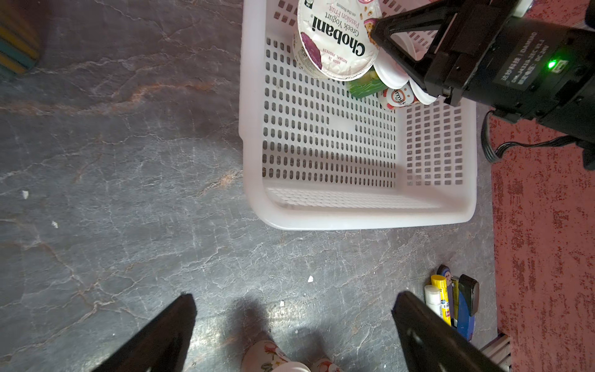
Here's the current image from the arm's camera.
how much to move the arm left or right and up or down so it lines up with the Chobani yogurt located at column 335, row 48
Right: 4.7cm, up: 11.0cm
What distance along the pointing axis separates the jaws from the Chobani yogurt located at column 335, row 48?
Roughly 21.5cm
